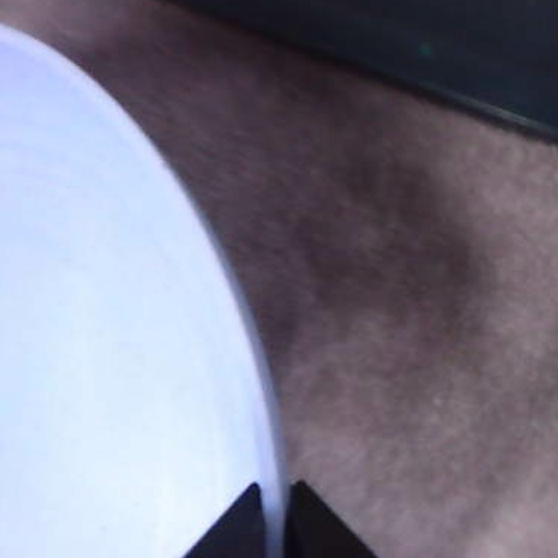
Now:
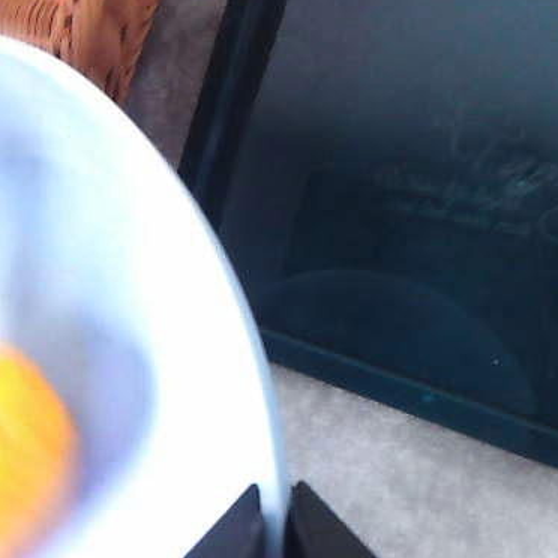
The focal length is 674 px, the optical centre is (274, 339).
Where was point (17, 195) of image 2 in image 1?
out of view
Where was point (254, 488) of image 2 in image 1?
on the gripper
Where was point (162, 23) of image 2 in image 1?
out of view
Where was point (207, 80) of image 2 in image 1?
out of view
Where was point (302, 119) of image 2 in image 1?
out of view
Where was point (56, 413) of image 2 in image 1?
out of view
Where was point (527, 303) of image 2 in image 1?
out of view
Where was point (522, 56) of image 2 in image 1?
out of view
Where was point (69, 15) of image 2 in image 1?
out of view
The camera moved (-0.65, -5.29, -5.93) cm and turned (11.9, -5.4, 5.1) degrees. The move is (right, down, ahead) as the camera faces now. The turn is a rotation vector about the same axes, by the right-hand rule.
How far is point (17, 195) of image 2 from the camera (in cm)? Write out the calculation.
Same point in image 1: out of view, so can't triangulate
Estimated depth ≈ 16.8 cm
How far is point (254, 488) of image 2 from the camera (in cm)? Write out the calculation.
Same point in image 1: it moves with the camera, so can't triangulate
Estimated depth ≈ 11.7 cm
